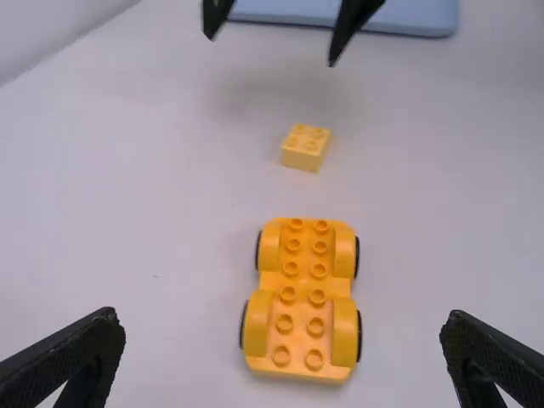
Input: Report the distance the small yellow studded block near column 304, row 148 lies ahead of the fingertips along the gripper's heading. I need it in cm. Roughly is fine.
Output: In the gripper's forward direction, the gap from the tips to the small yellow studded block near column 304, row 148 measures 19 cm.
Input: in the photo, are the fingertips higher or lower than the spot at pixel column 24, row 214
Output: In the photo, the fingertips appear lower than the spot at pixel column 24, row 214.
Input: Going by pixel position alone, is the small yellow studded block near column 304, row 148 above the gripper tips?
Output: Yes.
